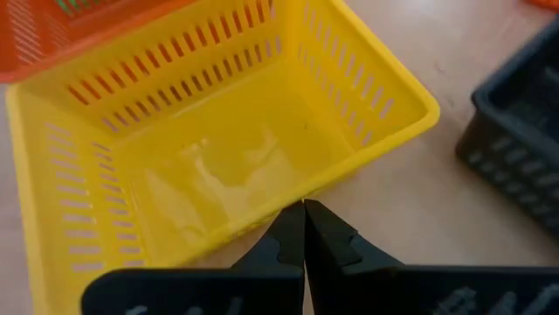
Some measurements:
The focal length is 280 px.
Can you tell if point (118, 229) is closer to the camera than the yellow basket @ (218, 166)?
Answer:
Yes
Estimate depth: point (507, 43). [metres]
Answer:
Approx. 0.185 m
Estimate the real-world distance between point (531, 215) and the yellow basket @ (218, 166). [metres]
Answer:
Approx. 0.163 m
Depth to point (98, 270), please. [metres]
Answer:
Approx. 0.106 m
